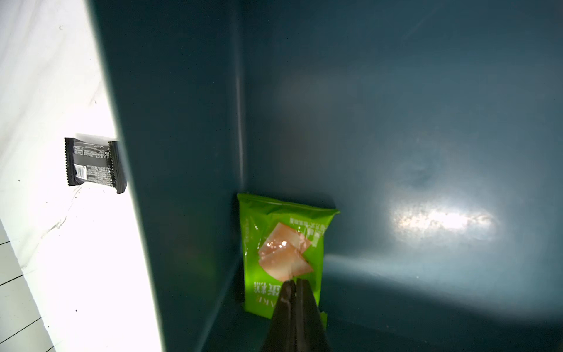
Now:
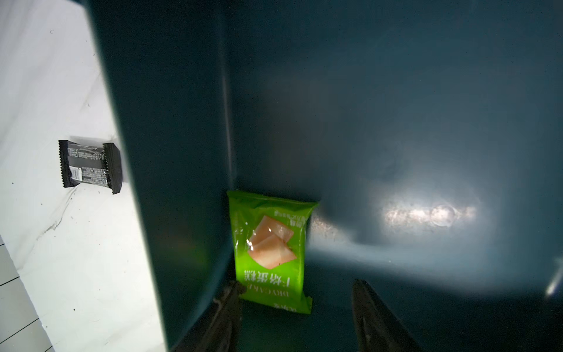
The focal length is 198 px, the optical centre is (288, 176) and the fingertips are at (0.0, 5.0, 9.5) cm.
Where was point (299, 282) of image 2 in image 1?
[315, 297]
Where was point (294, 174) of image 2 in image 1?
[311, 178]
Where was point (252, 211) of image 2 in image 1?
[265, 217]
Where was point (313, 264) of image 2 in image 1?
[330, 277]
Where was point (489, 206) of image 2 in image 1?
[538, 219]
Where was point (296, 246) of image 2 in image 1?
[313, 258]
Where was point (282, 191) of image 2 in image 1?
[298, 196]
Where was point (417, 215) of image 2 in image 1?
[453, 227]
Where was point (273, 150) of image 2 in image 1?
[288, 151]
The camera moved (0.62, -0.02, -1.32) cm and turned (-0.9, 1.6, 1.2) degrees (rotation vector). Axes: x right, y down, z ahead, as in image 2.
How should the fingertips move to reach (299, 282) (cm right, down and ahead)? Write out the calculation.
In image 1: (315, 297)
Lens distortion: small
Corrected for the turn = (315, 297) rotated by (0.9, -1.6, -1.2) degrees = (312, 292)
Disparity in x = 312 - 299 = 13 px
Pixels from centre = 312 - 288 = 24 px
Depth = (focal length × move right - pixels from centre × move ahead) / disparity = (198 × 0.62 - 24 × (-1.32)) / 13 = (122.76 - (-31.68)) / 13 = 154.44 / 13 = 11.9 cm
Right of the camera ≈ 0.7 cm
Down from the camera ≈ 6.0 cm
Offset = (right, down, depth) - fingertips = (0.7, 6.0, 11.9) - (0.0, 5.0, 9.5) = (0.7, 1.0, 2.4) cm
Between the fingers? no
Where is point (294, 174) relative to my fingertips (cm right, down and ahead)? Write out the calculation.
In image 1: (311, 178)
Lens distortion: small
Corrected for the turn = (311, 178) rotated by (0.9, -1.6, -1.2) degrees = (305, 174)
Disparity in x = 305 - 294 = 11 px
Pixels from centre = 305 - 288 = 17 px
Depth = (focal length × move right - pixels from centre × move ahead) / disparity = (198 × 0.62 - 17 × (-1.32)) / 11 = (122.76 - (-22.44)) / 11 = 145.2 / 11 = 13.2 cm
Right of the camera = (x - centre x) × depth / focal length = (294 - 288) × 13.2 / 198 = 0.4 cm
Down from the camera = (y - centre y) × depth / focal length = (174 - 176) × 13.2 / 198 = -0.1 cm
Offset = (right, down, depth) - fingertips = (0.4, -0.1, 13.2) - (0.0, 5.0, 9.5) = (0.4, -5.1, 3.7) cm
Between the fingers? no
